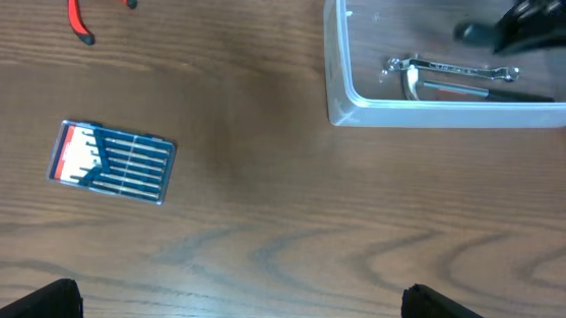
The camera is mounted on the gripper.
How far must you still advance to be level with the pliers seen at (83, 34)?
36.0 centimetres
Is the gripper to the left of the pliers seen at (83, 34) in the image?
no
